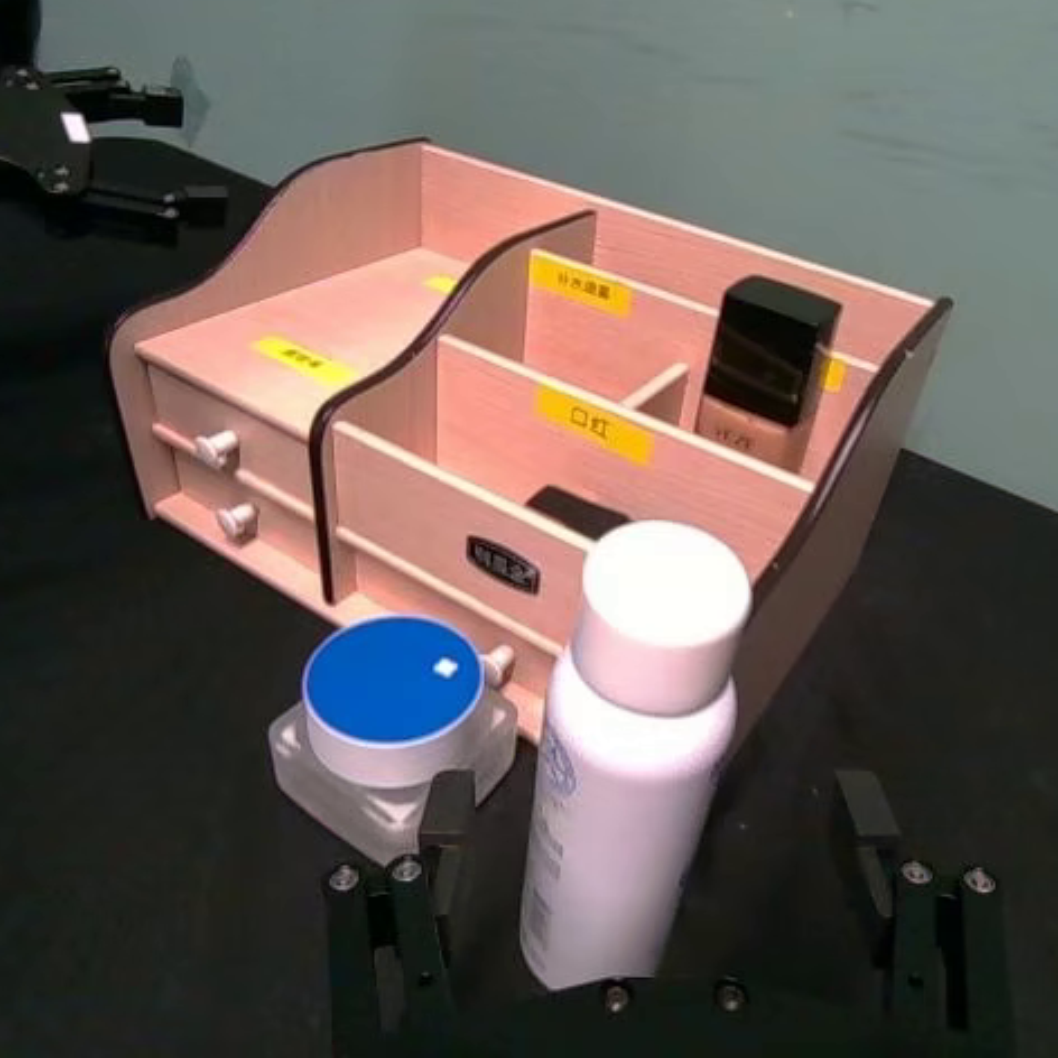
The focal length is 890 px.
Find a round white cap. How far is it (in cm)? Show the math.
Position in the image: (666, 588)
Endpoints: (646, 712), (677, 522)
Apparent size = sqrt((677 - 646)^2 + (712 - 522)^2) = 193 px
Actual size ≈ 4.0 cm
Depth = focal length * actual size / apparent size = 890 * 4.0 / 193 = 18.4 cm
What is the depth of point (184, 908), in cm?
25.8
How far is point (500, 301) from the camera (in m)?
0.37
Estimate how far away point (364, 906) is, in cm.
13.2
